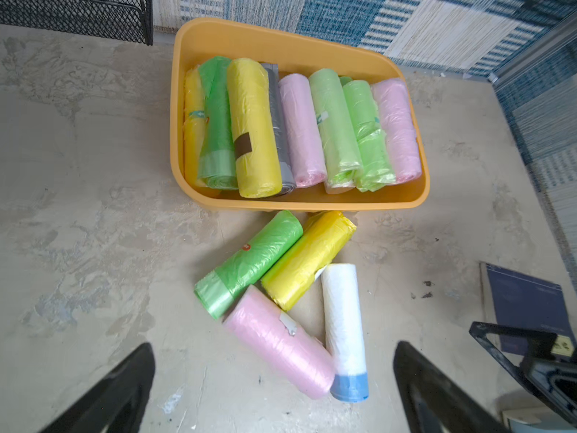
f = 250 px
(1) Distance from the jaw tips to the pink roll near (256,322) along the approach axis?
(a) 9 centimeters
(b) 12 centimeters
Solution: (b)
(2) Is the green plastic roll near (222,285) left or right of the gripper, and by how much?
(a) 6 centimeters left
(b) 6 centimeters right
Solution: (a)
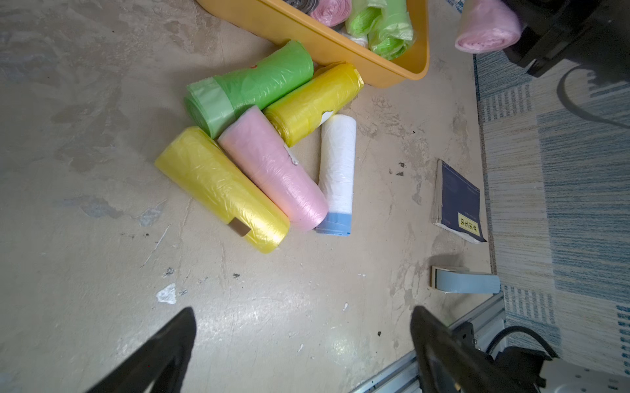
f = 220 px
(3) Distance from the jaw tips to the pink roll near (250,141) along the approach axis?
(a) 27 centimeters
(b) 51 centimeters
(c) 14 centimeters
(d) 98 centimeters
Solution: (c)
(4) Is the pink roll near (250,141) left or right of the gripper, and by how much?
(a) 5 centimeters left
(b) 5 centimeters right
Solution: (a)
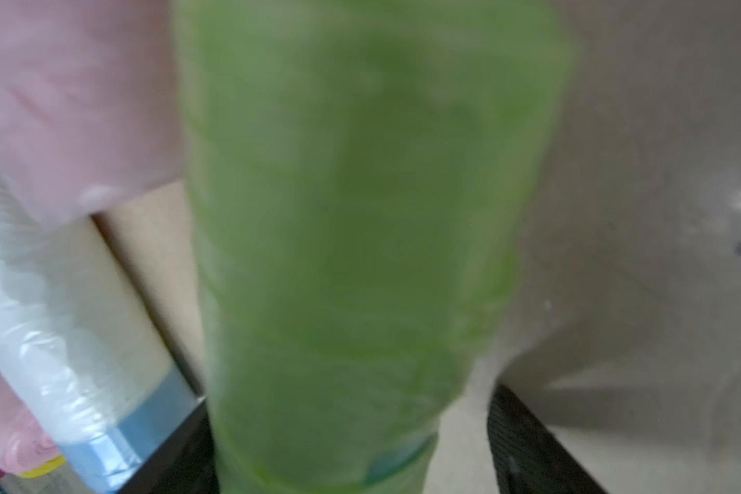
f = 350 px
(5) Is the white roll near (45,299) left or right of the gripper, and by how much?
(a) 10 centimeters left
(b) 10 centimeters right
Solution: (a)
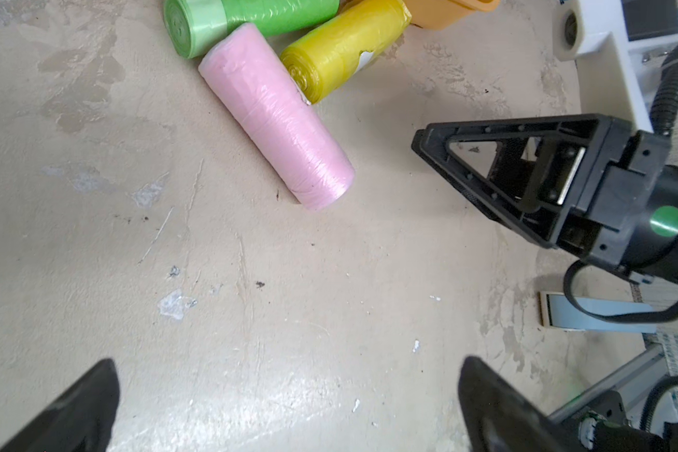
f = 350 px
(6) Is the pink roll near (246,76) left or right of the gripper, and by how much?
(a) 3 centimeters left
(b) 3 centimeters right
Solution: (a)
